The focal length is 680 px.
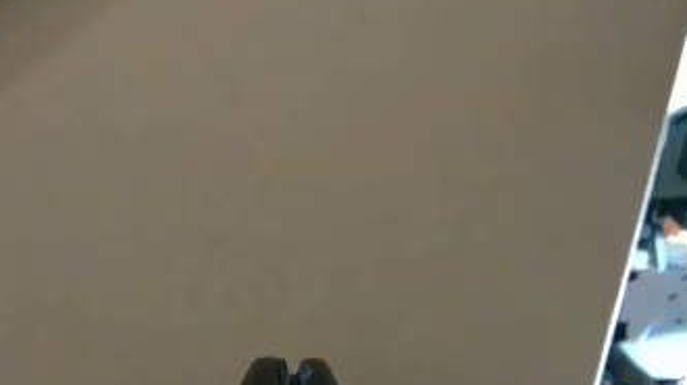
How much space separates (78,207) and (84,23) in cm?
7.3

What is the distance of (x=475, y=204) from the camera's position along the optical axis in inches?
5.03

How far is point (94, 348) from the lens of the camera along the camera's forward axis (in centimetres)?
11.3

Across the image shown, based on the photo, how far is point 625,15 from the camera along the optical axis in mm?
169

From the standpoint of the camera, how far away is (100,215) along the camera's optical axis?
132mm

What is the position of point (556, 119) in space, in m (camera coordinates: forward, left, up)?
(0.144, -0.044, 0.015)

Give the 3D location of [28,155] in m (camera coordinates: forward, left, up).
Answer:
(0.147, 0.071, 0.008)

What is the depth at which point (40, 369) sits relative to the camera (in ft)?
0.36

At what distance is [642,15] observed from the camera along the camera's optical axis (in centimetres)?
16.9

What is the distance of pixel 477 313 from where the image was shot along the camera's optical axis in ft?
0.37

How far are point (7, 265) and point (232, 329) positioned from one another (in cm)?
4.8

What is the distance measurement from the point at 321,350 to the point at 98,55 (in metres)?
0.10

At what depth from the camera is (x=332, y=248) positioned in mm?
123

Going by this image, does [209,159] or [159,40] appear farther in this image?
[159,40]

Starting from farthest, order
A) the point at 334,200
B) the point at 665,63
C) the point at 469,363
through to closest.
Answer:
the point at 665,63 → the point at 334,200 → the point at 469,363

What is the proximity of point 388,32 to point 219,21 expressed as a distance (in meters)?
0.04

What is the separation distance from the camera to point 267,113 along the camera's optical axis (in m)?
0.15

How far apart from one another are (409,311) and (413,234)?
0.02 metres

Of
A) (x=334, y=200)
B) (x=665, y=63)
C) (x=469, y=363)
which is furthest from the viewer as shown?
(x=665, y=63)

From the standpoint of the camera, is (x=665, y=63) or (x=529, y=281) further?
(x=665, y=63)

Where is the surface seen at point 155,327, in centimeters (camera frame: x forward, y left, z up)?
(11.5, 3.2, -2.3)

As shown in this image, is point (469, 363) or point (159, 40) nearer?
point (469, 363)

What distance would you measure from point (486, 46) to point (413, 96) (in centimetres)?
2.5
